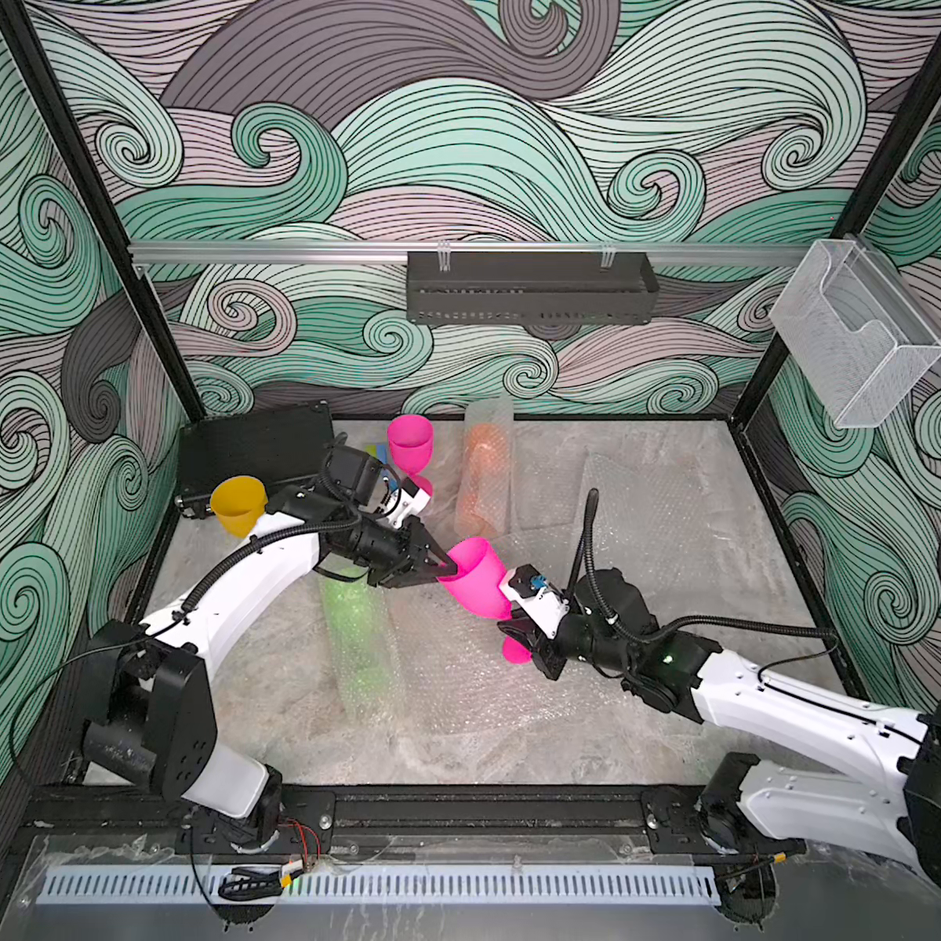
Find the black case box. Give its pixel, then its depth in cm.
(292, 445), 120.4 cm
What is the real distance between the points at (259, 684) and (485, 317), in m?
0.73
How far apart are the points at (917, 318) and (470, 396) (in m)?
0.75
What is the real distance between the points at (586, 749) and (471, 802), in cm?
17.7
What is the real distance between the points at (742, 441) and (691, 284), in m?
0.41
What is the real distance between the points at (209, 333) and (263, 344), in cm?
10.9
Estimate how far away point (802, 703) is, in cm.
50.2
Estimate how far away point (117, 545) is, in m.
0.98
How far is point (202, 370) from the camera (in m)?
1.19
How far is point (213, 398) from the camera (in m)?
1.24
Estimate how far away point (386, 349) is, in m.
1.16
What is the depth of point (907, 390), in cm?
78.7
